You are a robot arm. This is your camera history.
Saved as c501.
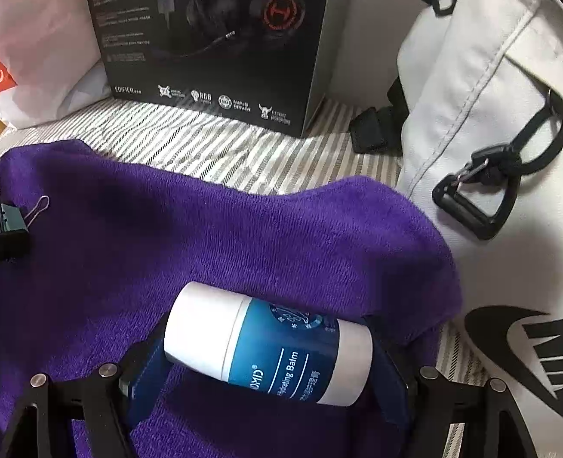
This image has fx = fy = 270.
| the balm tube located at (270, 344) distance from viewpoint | 3 inches |
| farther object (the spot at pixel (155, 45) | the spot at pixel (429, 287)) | the spot at pixel (155, 45) |
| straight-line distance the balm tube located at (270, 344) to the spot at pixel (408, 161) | 4 inches |
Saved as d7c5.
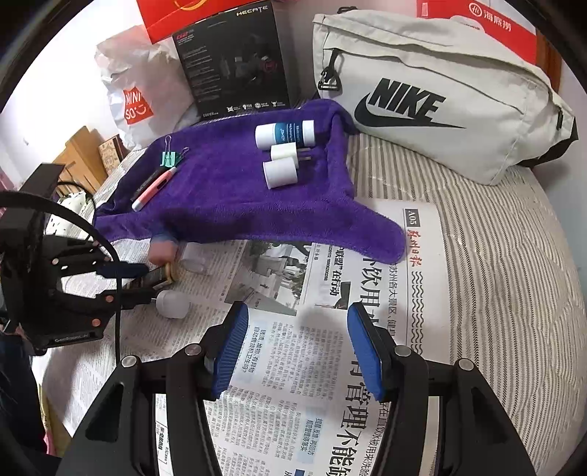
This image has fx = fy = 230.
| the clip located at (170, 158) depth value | 12 inches |
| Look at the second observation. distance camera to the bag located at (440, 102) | 7 inches |
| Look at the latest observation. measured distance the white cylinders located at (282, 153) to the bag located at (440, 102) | 8 inches |
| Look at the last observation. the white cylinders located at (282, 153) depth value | 9 inches |
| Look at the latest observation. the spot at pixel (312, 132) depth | 10 inches |
